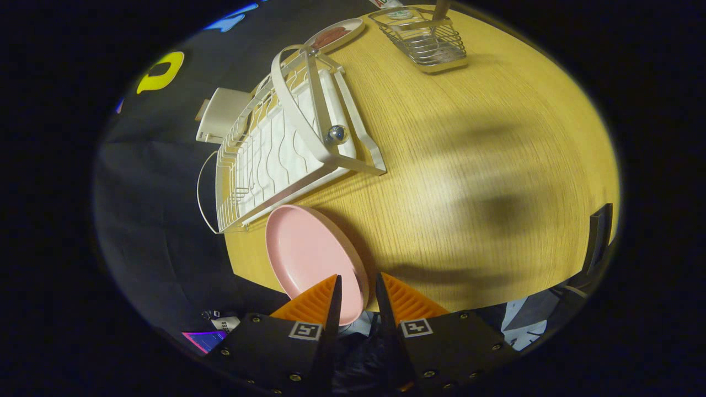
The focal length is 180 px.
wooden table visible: Y
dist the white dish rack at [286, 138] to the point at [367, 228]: 240 millimetres
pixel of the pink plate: [306, 248]
